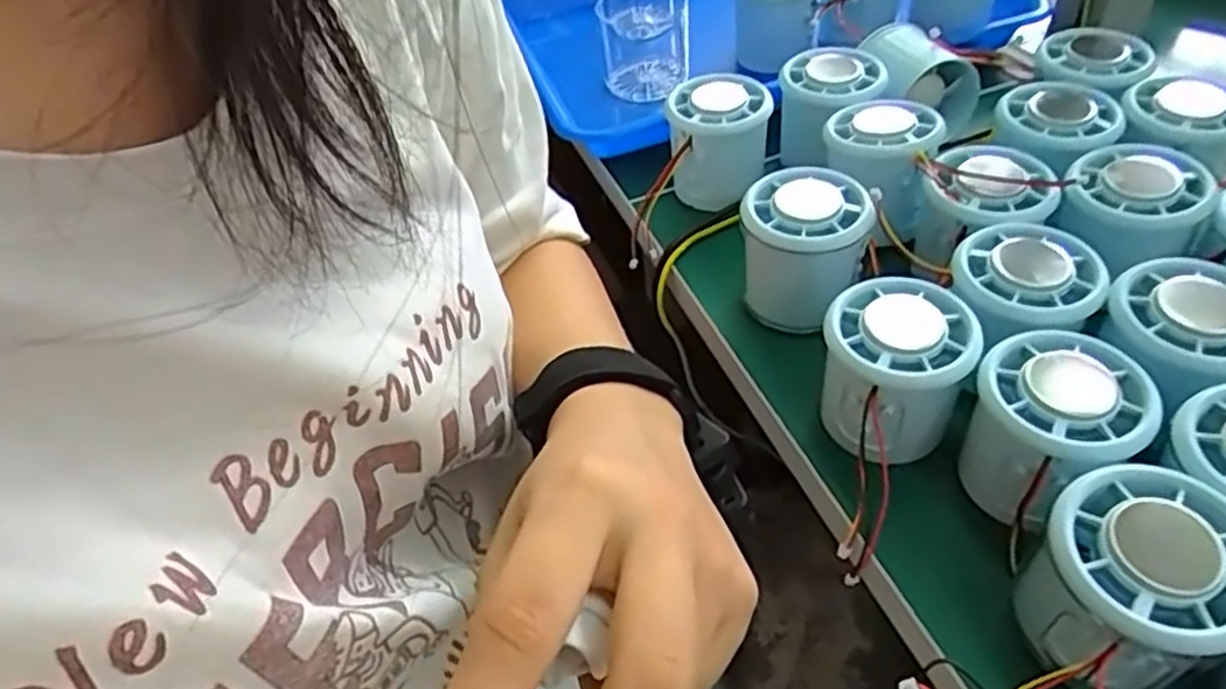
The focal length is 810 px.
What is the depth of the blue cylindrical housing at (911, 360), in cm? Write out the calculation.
Edge pixels: (901, 277), (901, 465)
Actual span ≈ 7.4 cm
Apparent span = 465 - 277 = 188 px
Depth = focal length × actual span / apparent span = 810 × 7.4 / 188 = 31.9 cm
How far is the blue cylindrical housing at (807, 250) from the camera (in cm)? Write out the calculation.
Edge pixels: (807, 166), (807, 333)
Actual span ≈ 7.7 cm
Apparent span = 333 - 166 = 167 px
Depth = focal length × actual span / apparent span = 810 × 7.7 / 167 = 37.3 cm
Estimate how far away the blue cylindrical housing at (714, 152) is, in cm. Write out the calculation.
Edge pixels: (718, 73), (717, 211)
Actual span ≈ 7.6 cm
Apparent span = √((718 - 717)² + (211 - 73)²) = 138 px
Depth = focal length × actual span / apparent span = 810 × 7.6 / 138 = 44.6 cm
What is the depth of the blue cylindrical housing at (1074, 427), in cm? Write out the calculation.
Edge pixels: (963, 488), (1132, 358)
Actual span ≈ 7.8 cm
Apparent span = √((1132 - 963)² + (488 - 358)²) = 213 px
Depth = focal length × actual span / apparent span = 810 × 7.8 / 213 = 29.7 cm
